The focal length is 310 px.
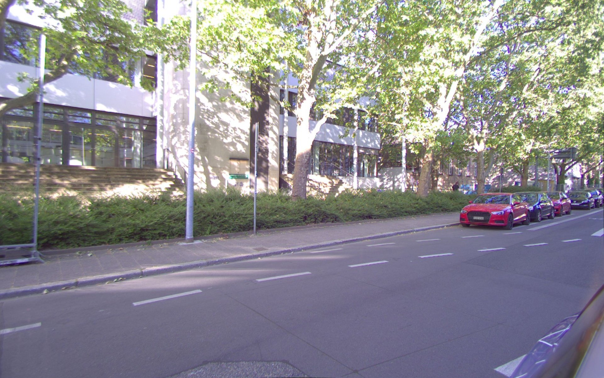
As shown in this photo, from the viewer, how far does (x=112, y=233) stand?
7.28 metres

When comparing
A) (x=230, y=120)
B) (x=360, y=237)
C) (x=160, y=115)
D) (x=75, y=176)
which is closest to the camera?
(x=360, y=237)

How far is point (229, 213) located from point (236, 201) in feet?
3.72

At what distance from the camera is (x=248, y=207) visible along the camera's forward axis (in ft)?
33.0

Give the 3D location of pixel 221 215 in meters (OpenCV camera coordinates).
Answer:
(-2.27, 0.86, 9.23)

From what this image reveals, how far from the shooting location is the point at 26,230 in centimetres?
616

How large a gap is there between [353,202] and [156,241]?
8060 millimetres

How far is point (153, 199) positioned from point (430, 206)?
43.5ft

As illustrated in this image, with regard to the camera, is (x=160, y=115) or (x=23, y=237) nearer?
(x=23, y=237)

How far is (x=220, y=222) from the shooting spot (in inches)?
353

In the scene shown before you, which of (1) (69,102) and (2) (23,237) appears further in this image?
(1) (69,102)

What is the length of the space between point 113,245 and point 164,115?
12111 mm

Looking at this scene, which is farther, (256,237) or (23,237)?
(256,237)

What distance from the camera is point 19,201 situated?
25.0ft

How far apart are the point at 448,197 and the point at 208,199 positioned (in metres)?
15.1

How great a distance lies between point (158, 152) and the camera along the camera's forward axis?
16.2m

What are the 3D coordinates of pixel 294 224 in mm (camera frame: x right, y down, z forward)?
(-111, 1270, 10529)

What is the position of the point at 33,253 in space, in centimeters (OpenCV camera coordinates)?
(-498, 123, 589)

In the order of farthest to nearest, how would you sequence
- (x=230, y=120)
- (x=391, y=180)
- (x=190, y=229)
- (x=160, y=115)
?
(x=391, y=180) → (x=230, y=120) → (x=160, y=115) → (x=190, y=229)

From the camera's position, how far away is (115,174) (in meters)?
14.2

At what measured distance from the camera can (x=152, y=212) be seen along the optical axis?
8168 mm

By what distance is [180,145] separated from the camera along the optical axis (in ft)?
54.2

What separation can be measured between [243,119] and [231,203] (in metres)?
9.43
